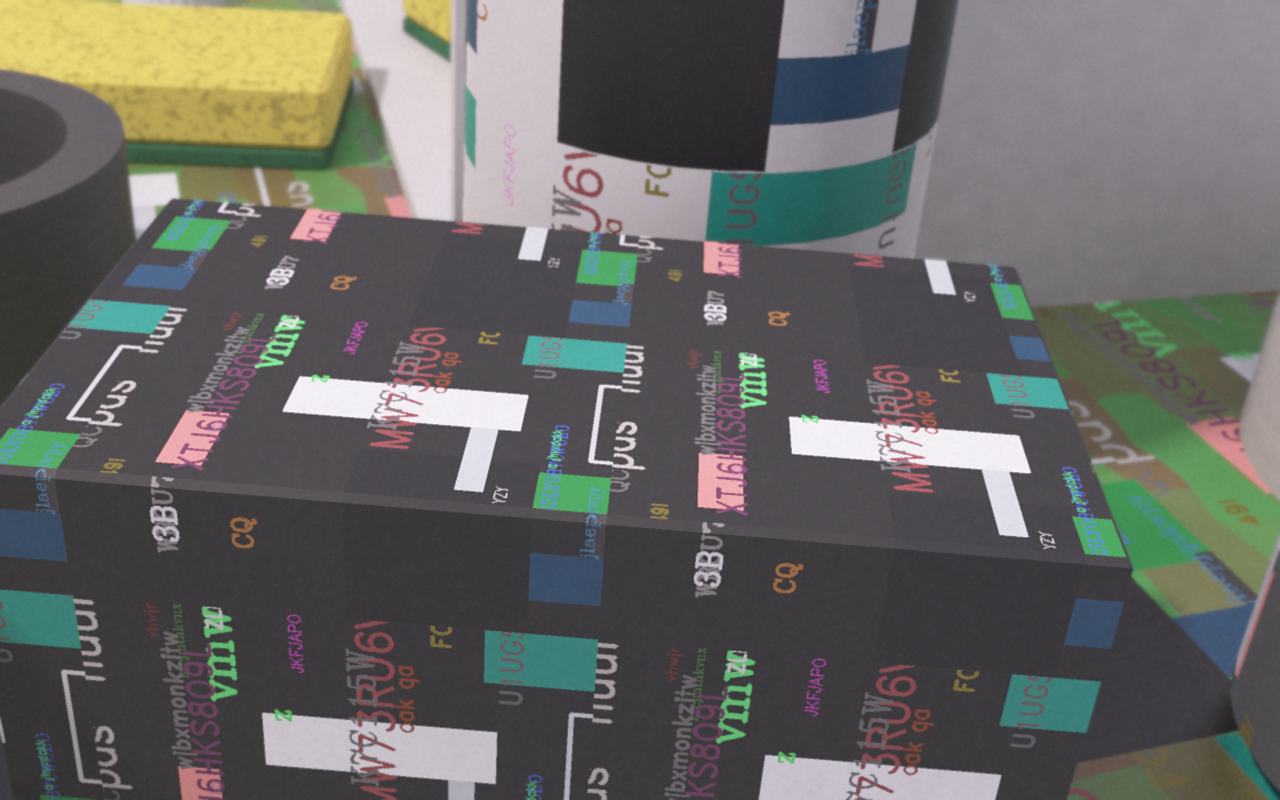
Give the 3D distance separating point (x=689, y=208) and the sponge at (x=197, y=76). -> 23cm.
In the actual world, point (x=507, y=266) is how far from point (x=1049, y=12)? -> 19cm.
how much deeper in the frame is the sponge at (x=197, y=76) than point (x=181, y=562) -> 26cm.
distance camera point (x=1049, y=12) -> 35cm.
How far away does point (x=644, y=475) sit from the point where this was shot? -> 17cm.
